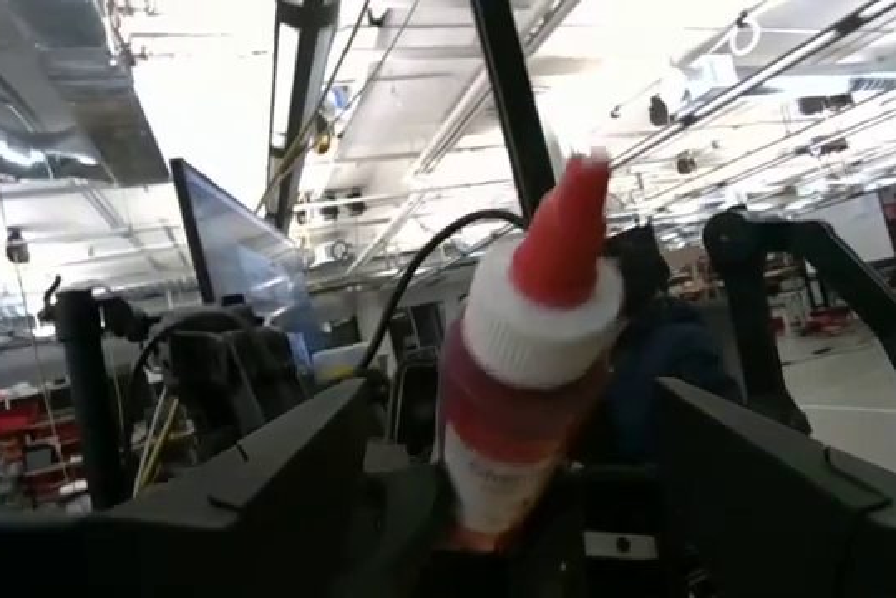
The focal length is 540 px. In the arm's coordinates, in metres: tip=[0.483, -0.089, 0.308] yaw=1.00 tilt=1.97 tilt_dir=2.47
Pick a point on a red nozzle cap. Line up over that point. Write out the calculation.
Red nozzle cap: at (561, 248)
Going straight down, the gripper lands at: (527, 453)
Gap right in the picture ≈ 0.010 m
Gap up in the picture ≈ -0.029 m (as if seen from straight overhead; perspective puts the point's pixel above the landing spot)
Picture right, in the arm's axes = (cos(yaw), sin(yaw)) = (cos(1.00), sin(1.00)) = (0.540, 0.841)
Picture up, in the arm's axes = (-sin(yaw), cos(yaw)) = (-0.841, 0.540)
Move = gap right · picture right + gap up · picture up = 0.010 · (0.540, 0.841) + (-0.029) · (-0.841, 0.540) = (0.030, -0.007) m
Goal = tip + move = (0.483, -0.089) + (0.030, -0.007) = (0.513, -0.096) m
Distance to move = √(0.030² + (-0.007)²) = 0.031 m
Lined up before the move (within 0.02 m)? 0.031 ≥ 0.02, so no
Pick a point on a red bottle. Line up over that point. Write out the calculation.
Red bottle: at (523, 364)
Going straight down, the gripper lands at: (527, 453)
Gap right in the picture ≈ 0.002 m
Gap up in the picture ≈ -0.019 m (as if seen from straight overhead; perspective puts the point's pixel above the landing spot)
Picture right, in the arm's axes = (cos(yaw), sin(yaw)) = (cos(1.00), sin(1.00)) = (0.540, 0.841)
Picture up, in the arm's axes = (-sin(yaw), cos(yaw)) = (-0.841, 0.540)
Move = gap right · picture right + gap up · picture up = 0.002 · (0.540, 0.841) + (-0.019) · (-0.841, 0.540) = (0.017, -0.009) m
Goal = tip + move = (0.483, -0.089) + (0.017, -0.009) = (0.500, -0.098) m
Distance to move = √(0.017² + (-0.009)²) = 0.019 m
Lined up before the move (within 0.02 m)? 0.019 < 0.02, so yes
